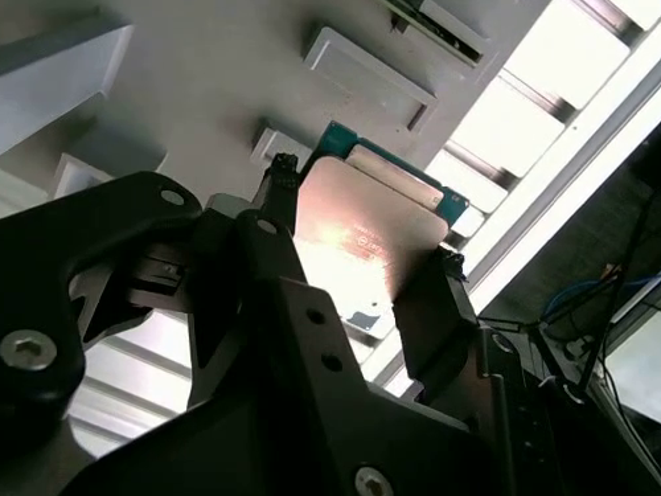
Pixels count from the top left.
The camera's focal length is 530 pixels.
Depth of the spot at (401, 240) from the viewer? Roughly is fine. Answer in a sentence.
In this image, the depth of the spot at (401, 240) is roughly 15 centimeters.
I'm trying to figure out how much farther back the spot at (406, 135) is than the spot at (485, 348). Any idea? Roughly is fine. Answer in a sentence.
The extra depth of the spot at (406, 135) over the spot at (485, 348) is 13 centimeters.
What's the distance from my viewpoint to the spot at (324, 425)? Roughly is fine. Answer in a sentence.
The estimated depth of the spot at (324, 425) from the camera is 7 centimeters.
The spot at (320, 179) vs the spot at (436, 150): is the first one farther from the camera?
no
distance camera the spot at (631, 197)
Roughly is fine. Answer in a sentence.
Seen from the camera, the spot at (631, 197) lies at a depth of 120 centimeters.
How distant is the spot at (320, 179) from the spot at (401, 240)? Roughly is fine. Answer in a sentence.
Between the spot at (401, 240) and the spot at (320, 179), the distance is 3 centimeters.
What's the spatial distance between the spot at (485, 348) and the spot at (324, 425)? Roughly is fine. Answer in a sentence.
The segment joining the spot at (485, 348) and the spot at (324, 425) has a length of 6 centimeters.
